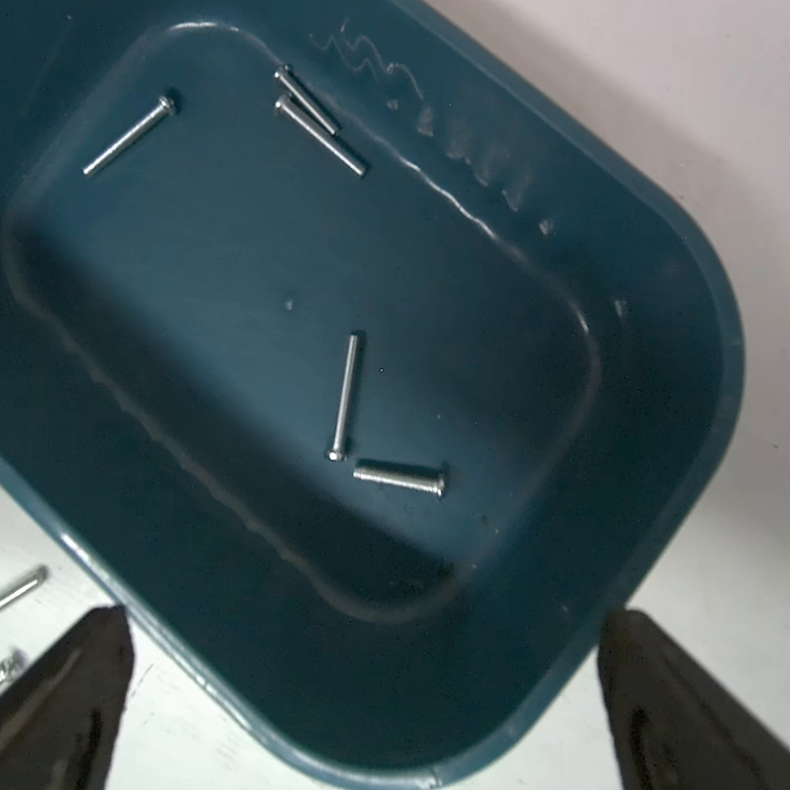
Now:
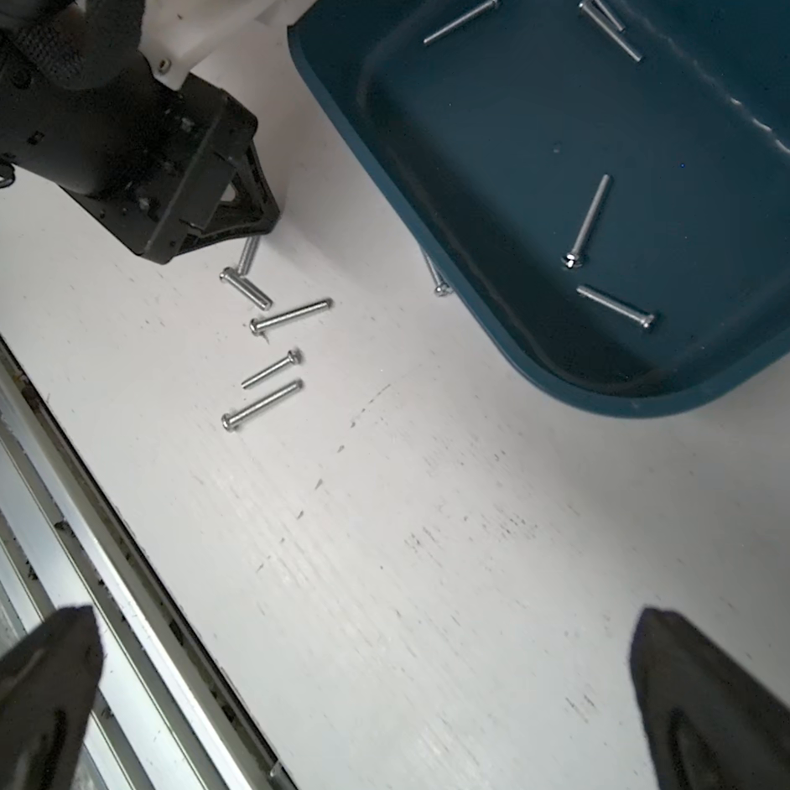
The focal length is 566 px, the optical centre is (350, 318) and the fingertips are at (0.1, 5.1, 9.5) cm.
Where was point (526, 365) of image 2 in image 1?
[291, 752]
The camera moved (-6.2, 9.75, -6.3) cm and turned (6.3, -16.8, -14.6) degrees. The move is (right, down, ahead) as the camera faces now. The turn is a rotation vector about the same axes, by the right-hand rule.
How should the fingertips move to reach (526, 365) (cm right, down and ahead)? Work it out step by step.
Same point in image 1: (291, 752)
Lens distortion: small
Without the rotation = (291, 752) rotated by (-6.3, 16.8, 14.6) degrees = (333, 840)
Disparity in y = 840 - 365 = 475 px
Pixels from centre = 840 - 318 = 522 px
Depth = (focal length · move down - pixels from centre · move ahead) / disparity = (566 · 9.75 - 522 · (-6.3)) / 475 = (5518.5 - (-3288.6)) / 475 = 8807.1 / 475 = 18.5 cm
Right of the camera = (x - centre x) · depth / focal length = (526 - 350) · 18.5 / 566 = 5.8 cm
Down from the camera = (y - centre y) · depth / focal length = (365 - 318) · 18.5 / 566 = 1.5 cm
From the fingertips = (right, down, depth) - fingertips = (5.8, 1.5, 18.5) - (0.1, 5.1, 9.5) = (5.7, -3.6, 9.0) cm
Between the fingers? no
